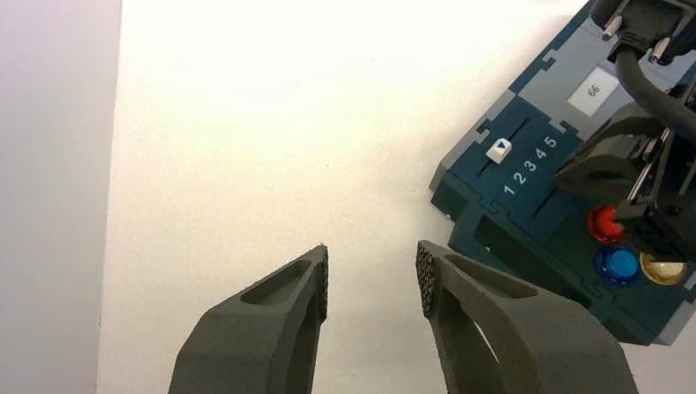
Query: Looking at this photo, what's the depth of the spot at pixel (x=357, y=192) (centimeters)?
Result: Around 42.2 centimeters
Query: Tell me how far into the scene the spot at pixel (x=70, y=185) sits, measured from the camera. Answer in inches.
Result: Around 17.8 inches
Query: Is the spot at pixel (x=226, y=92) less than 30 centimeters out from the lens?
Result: Nope
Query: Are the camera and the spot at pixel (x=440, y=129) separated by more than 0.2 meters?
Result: Yep
